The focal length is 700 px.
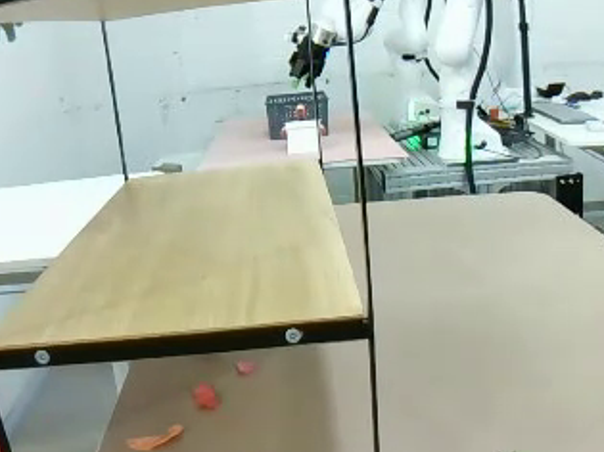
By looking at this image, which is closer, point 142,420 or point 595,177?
point 142,420

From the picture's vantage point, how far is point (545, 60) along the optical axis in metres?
3.608

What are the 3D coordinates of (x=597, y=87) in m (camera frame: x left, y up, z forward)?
(-1.678, 0.802, 3.665)

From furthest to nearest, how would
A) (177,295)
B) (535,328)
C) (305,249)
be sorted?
(535,328)
(305,249)
(177,295)

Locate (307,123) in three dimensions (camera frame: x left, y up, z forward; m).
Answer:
(-0.021, 0.327, 2.201)

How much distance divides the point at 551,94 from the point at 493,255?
224.7cm

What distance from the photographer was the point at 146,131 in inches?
143.87

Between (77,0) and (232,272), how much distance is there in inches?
6.97

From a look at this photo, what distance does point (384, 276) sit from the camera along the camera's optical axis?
824 mm

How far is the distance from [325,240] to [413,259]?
445 millimetres

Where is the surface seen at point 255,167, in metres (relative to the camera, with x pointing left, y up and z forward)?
(0.045, 0.058, 0.688)

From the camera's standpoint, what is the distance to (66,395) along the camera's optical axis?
2.366 meters

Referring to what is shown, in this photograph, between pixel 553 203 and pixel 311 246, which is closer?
pixel 311 246

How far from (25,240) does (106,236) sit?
687 millimetres

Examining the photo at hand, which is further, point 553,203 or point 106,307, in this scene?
point 553,203

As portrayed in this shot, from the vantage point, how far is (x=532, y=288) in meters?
0.757

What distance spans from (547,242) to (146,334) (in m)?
0.697

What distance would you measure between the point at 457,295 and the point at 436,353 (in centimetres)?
13.7

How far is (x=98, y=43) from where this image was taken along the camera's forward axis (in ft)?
11.469

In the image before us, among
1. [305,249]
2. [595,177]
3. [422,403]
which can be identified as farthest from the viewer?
[595,177]

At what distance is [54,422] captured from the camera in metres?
2.184

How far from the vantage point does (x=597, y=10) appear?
11.674ft

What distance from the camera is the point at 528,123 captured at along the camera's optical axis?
7.878ft
